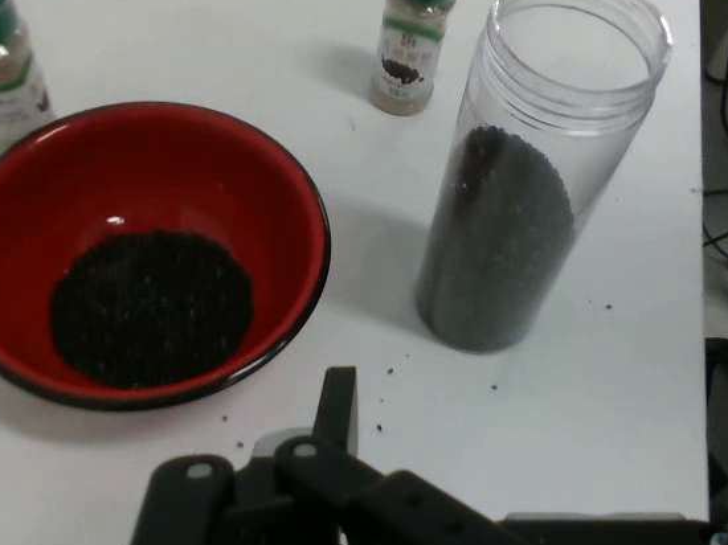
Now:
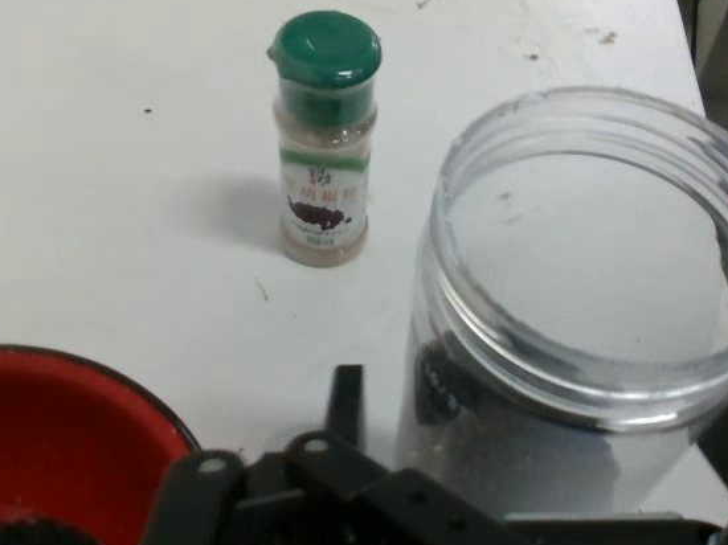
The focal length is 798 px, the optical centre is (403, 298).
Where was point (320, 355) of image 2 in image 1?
[387, 173]
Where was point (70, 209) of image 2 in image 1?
[221, 47]
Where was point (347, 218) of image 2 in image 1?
[420, 78]
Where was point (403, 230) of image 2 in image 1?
[457, 100]
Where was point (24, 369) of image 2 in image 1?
[208, 124]
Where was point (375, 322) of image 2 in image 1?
[428, 157]
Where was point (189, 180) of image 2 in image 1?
[307, 41]
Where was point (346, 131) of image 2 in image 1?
[431, 9]
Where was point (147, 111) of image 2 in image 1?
out of view
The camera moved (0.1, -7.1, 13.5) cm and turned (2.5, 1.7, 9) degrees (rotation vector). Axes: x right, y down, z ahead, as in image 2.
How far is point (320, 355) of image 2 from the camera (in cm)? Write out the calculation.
Same point in image 1: (387, 173)
Lens distortion: small
With the camera's turn undone = (387, 173) rotated by (-2.5, -1.7, -9) degrees = (347, 214)
Disparity in y = 214 - 355 = -141 px
Pixels from centre = 214 - 298 = -84 px
Depth = (focal length * move down - pixels from centre * move ahead) / disparity = (798 * (-7.1) - (-84) * 13.5) / (-141) = (-5665.8 - (-1134)) / (-141) = -4531.8 / (-141) = 32.1 cm
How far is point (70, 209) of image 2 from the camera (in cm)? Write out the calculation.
Same point in image 1: (221, 47)
Lens distortion: small
With the camera's turn undone = (221, 47) rotated by (-2.5, -1.7, -9) degrees = (164, 116)
Disparity in x = 164 - 70 = 94 px
Pixels from centre = 164 - 403 = -239 px
Depth = (focal length * move right - pixels from centre * move ahead) / disparity = (798 * 0.1 - (-239) * 13.5) / 94 = (79.8 - (-3226.5)) / 94 = 3306.3 / 94 = 35.2 cm
